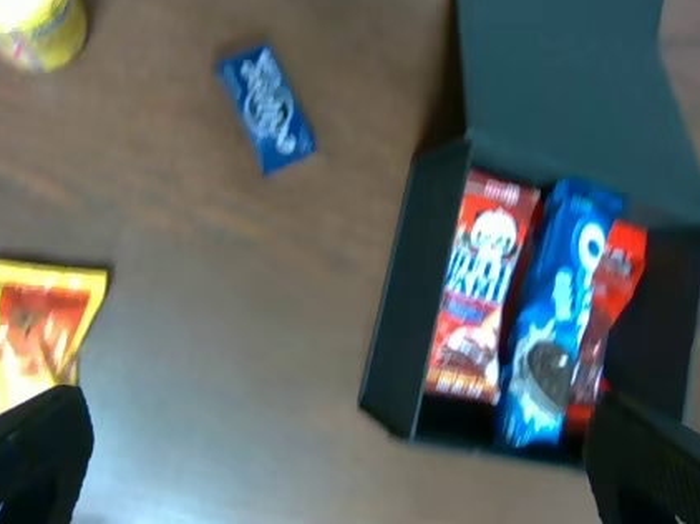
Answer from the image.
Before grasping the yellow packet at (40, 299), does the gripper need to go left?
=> yes
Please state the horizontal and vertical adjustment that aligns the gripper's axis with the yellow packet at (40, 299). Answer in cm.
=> left: 16.5 cm, down: 9.7 cm
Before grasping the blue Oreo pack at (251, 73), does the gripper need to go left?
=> yes
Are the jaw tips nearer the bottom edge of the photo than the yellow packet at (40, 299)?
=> yes
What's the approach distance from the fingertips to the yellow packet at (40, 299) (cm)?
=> 18.2 cm
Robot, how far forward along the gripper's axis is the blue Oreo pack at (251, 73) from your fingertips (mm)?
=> 278 mm
